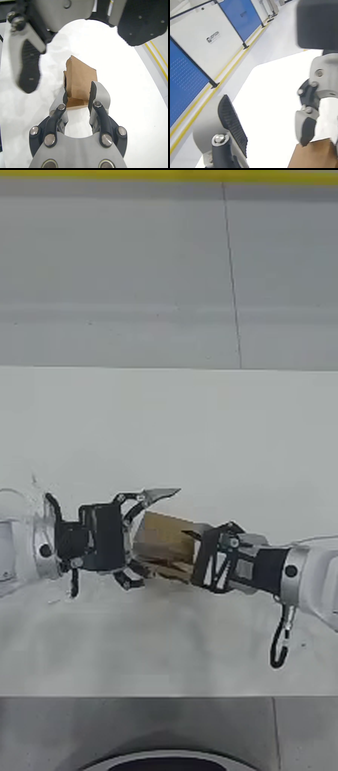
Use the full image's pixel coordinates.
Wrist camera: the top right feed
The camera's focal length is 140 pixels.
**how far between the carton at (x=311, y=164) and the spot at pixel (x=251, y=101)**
0.39 metres

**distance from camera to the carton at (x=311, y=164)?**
0.16 metres

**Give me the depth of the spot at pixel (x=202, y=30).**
2.73 metres

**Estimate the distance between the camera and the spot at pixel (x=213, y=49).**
2.85 metres

